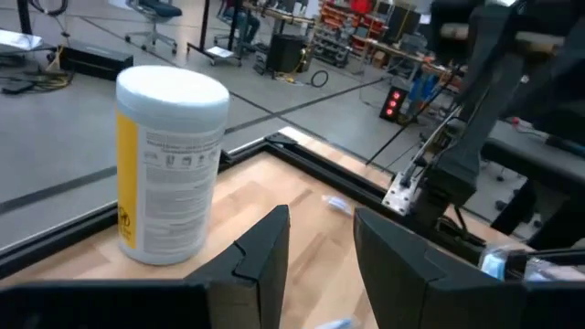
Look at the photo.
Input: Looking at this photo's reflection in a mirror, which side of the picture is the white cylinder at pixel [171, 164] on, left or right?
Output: right
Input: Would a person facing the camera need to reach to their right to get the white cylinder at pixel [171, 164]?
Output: yes
